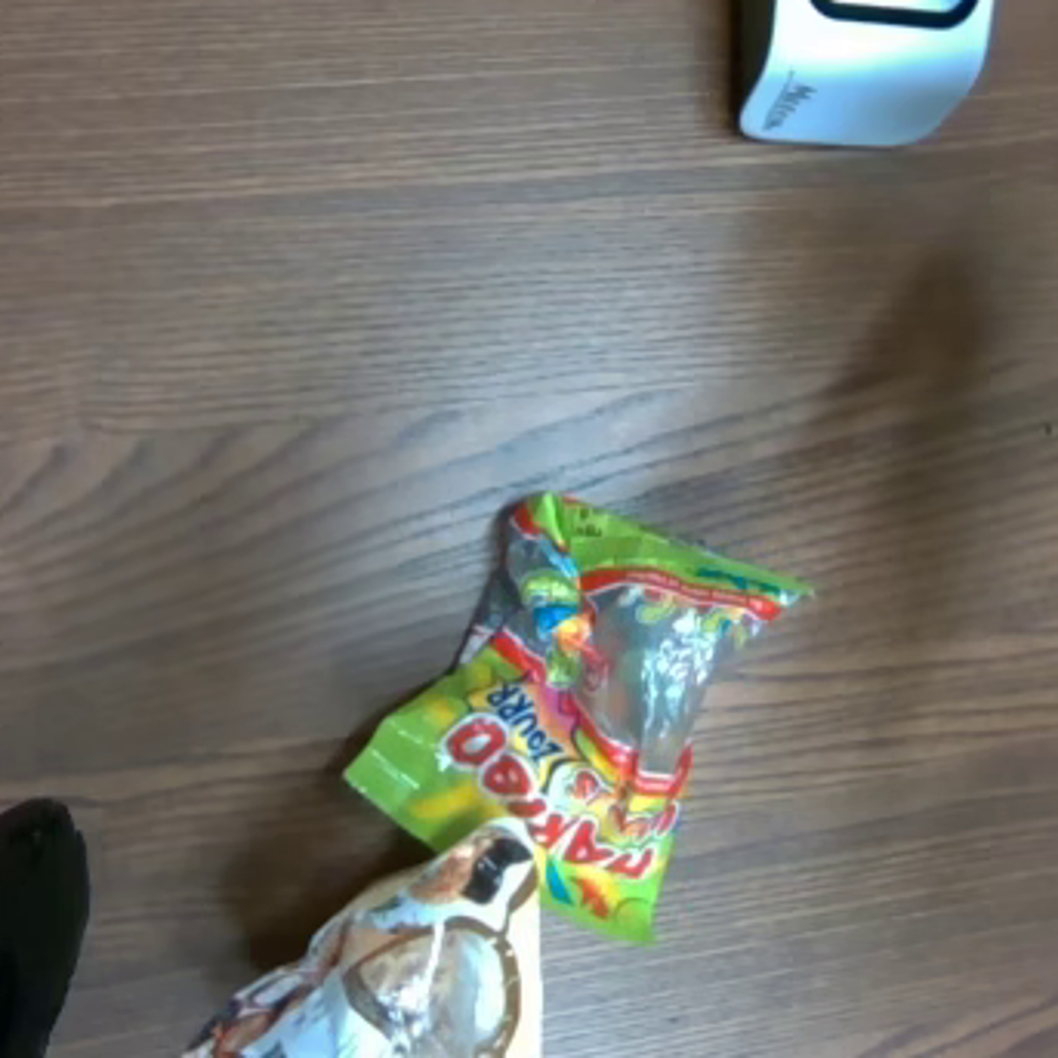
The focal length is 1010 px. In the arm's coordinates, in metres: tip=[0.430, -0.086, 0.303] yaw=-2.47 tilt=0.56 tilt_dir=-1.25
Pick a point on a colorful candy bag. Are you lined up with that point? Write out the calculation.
Colorful candy bag: pixel (544, 735)
Spot straight below the gripper: (432, 639)
Gap right in the image ≈ 0.040 m
Gap up in the image ≈ -0.033 m
Image right, in the arm's axes = (cos(yaw), sin(yaw)) = (cos(-2.47), sin(-2.47)) = (-0.783, -0.622)
Image up, in the arm's axes = (-sin(yaw), cos(yaw)) = (0.622, -0.783)
Move = gap right × image right + gap up × image up = 0.040 × (-0.783, -0.622) + (-0.033) × (0.622, -0.783) = (-0.052, 0.001) m
New position = tip + move = (0.430, -0.086) + (-0.052, 0.001) = (0.378, -0.085) m
Distance to move = √((-0.052)² + 0.001²) = 0.052 m
Lined up (within 0.02 m)? 0.052 ≥ 0.02, so no
